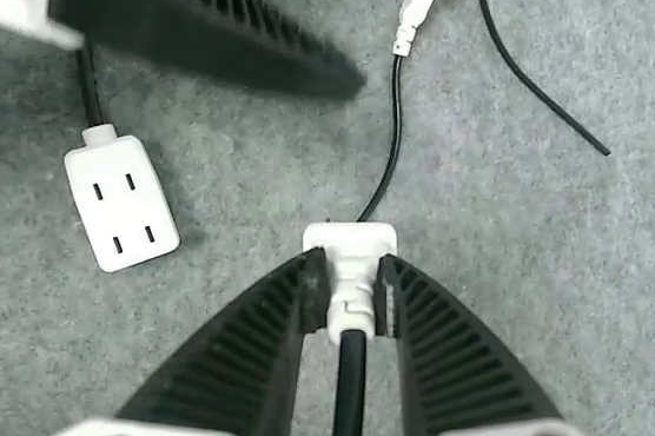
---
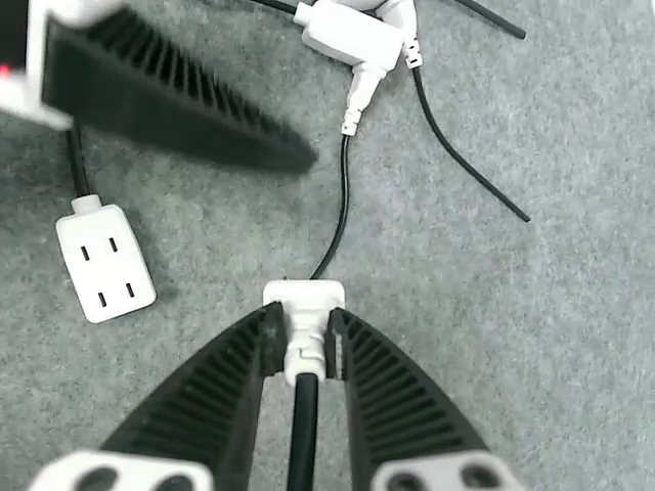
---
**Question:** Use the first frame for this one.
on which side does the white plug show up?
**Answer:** left

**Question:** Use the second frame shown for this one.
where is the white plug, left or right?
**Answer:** left

